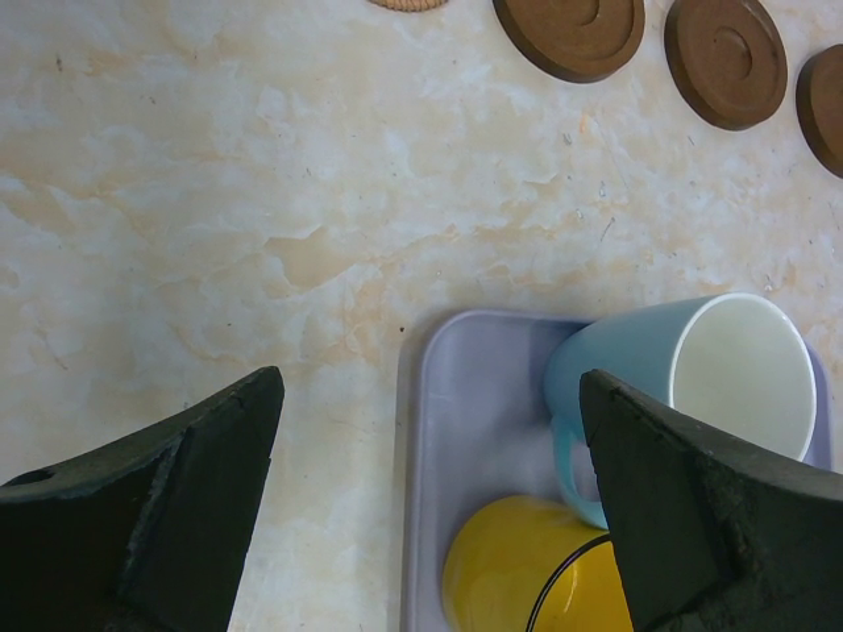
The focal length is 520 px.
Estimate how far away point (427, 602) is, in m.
0.250
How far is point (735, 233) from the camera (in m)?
0.359
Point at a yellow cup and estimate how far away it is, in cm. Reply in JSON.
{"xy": [528, 566], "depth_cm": 19.6}
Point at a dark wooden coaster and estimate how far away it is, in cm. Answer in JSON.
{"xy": [821, 78], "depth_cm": 39.8}
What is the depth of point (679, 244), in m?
0.339
